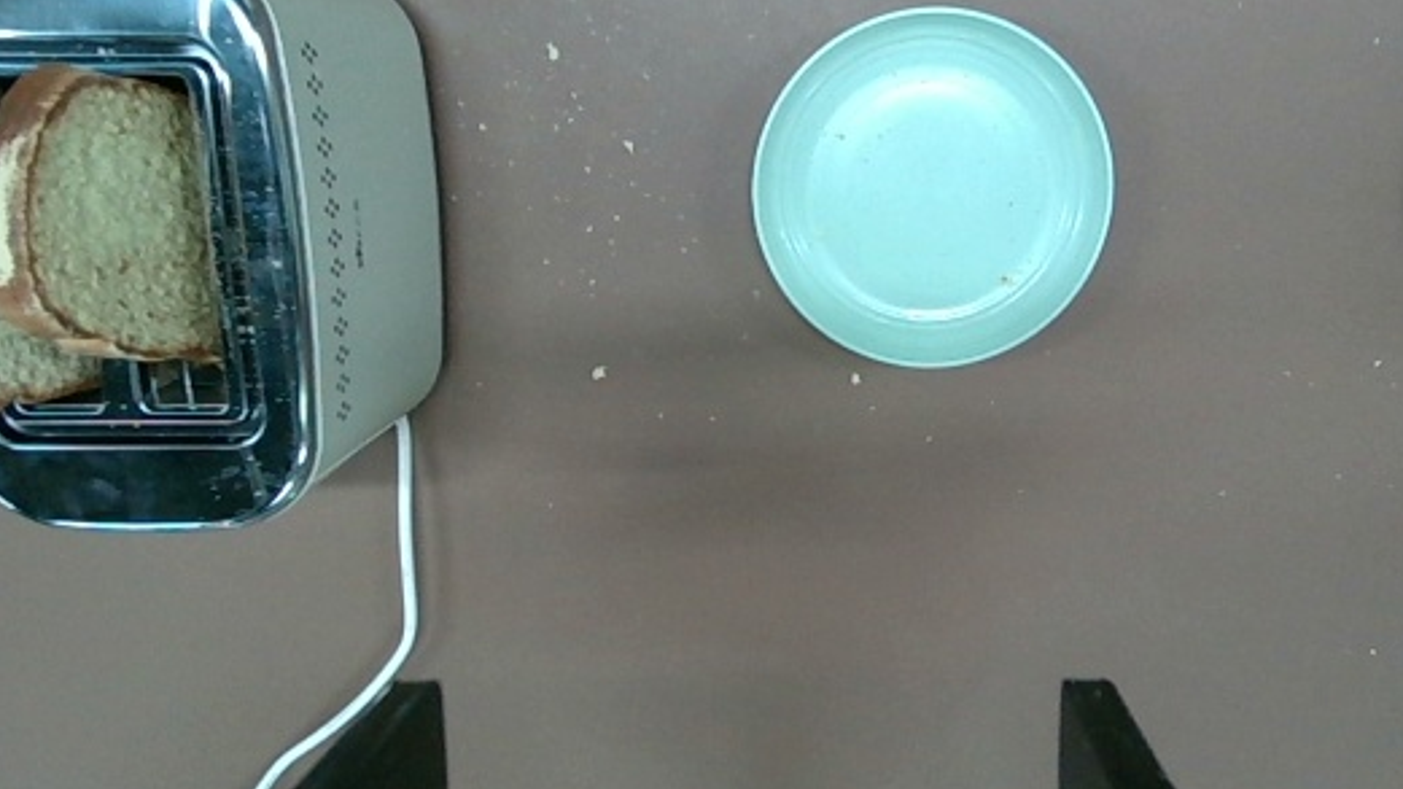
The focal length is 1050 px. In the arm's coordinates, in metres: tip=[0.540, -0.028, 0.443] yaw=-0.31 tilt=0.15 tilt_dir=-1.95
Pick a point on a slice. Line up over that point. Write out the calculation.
Slice: pixel (98, 267)
Where the gripper would land: (811, 234)
Gap right in the image ~ -0.261 m
Gap up in the image ~ 0.029 m (measured parallel to the ground, though from here the point appears below the landing spot)
Image right, in the arm's axes = (cos(yaw), sin(yaw)) = (cos(-0.31), sin(-0.31)) = (0.952, -0.305)
Image up, in the arm's axes = (-sin(yaw), cos(yaw)) = (0.305, 0.952)
Move = gap right * image right + gap up * image up = -0.261 * (0.952, -0.305) + 0.029 * (0.305, 0.952) = (-0.240, 0.107) m
New position = tip + move = (0.540, -0.028) + (-0.240, 0.107) = (0.300, 0.079) m
Length of the move = sqrt((-0.240)**2 + 0.107**2) = 0.263 m
Lined up before the move (within 0.02 m)? 0.263 >= 0.02, so no
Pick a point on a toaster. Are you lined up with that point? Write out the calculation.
Toaster: pixel (294, 60)
Where the gripper would land: (811, 234)
Gap right in the image ~ -0.206 m
Gap up in the image ~ 0.103 m
Image right, in the arm's axes = (cos(yaw), sin(yaw)) = (cos(-0.31), sin(-0.31)) = (0.952, -0.305)
Image up, in the arm's axes = (-sin(yaw), cos(yaw)) = (0.305, 0.952)
Move = gap right * image right + gap up * image up = -0.206 * (0.952, -0.305) + 0.103 * (0.305, 0.952) = (-0.165, 0.161) m
New position = tip + move = (0.540, -0.028) + (-0.165, 0.161) = (0.375, 0.133) m
Length of the move = sqrt((-0.165)**2 + 0.161**2) = 0.231 m
Lined up (within 0.02 m)? 0.231 >= 0.02, so no
